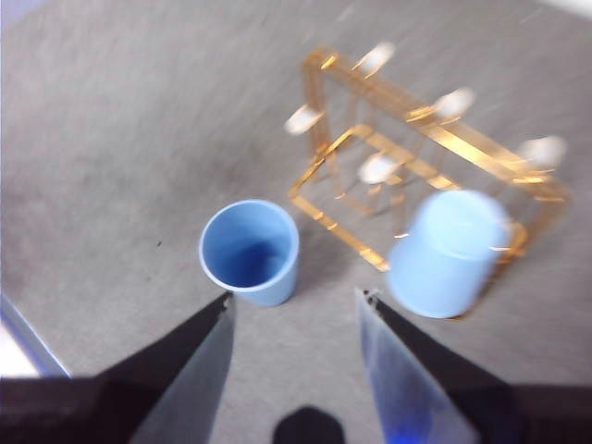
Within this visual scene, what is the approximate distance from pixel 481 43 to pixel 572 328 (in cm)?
37.7

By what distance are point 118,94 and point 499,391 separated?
2.006 feet

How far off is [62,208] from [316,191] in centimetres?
30.3

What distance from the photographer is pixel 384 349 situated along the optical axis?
4.19 inches

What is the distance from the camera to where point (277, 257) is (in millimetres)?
446

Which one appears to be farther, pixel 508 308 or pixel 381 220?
pixel 381 220

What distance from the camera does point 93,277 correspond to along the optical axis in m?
0.46

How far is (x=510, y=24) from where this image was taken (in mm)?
572

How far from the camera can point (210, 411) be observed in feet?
0.35

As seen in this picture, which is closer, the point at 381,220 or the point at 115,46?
the point at 381,220

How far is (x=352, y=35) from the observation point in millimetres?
590

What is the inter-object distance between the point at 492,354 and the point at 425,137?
0.25m

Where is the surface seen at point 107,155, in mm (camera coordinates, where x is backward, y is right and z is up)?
(-527, -246, 82)

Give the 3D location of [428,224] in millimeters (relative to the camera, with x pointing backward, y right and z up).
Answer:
(-299, 90, -3)

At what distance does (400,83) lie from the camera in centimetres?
54.5

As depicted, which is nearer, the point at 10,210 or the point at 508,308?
the point at 508,308

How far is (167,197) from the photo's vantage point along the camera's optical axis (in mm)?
495
